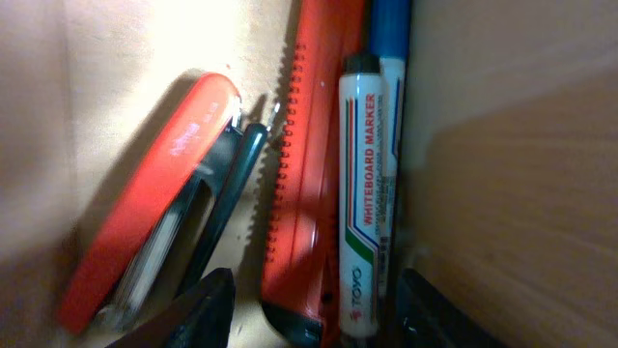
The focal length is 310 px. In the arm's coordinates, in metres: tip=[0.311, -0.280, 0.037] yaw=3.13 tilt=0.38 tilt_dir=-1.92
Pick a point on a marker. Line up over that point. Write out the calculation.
Marker: at (389, 42)
Going straight down, the gripper lands at: (297, 243)
Offset right in the image ≈ 0.033 m
Offset up in the image ≈ 0.081 m
Image right, in the arm's axes = (cos(yaw), sin(yaw)) = (cos(3.13), sin(3.13)) = (-1.000, 0.012)
Image up, in the arm's axes = (-sin(yaw), cos(yaw)) = (-0.012, -1.000)
Move = offset right · image right + offset up · image up = 0.033 · (-1.000, 0.012) + 0.081 · (-0.012, -1.000) = (-0.034, -0.081) m
Goal = tip + move = (0.311, -0.280) + (-0.034, -0.081) = (0.277, -0.361) m
Length of the move = √((-0.034)² + (-0.081)²) = 0.088 m
Lined up before the move (within 0.02 m)? 0.088 ≥ 0.02, so no
